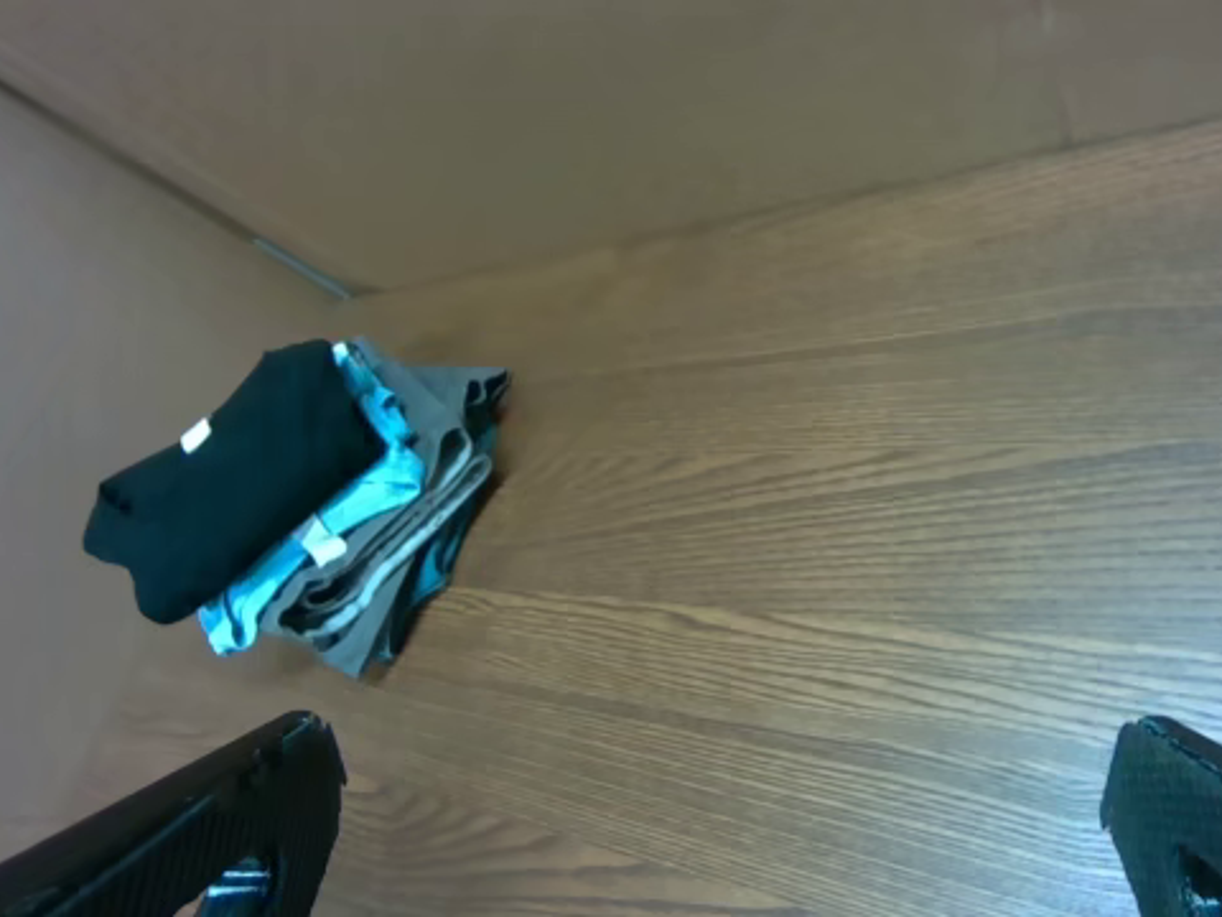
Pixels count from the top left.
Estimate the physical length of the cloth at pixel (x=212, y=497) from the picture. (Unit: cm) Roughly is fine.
22
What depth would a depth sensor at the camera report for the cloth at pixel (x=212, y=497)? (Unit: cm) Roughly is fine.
66
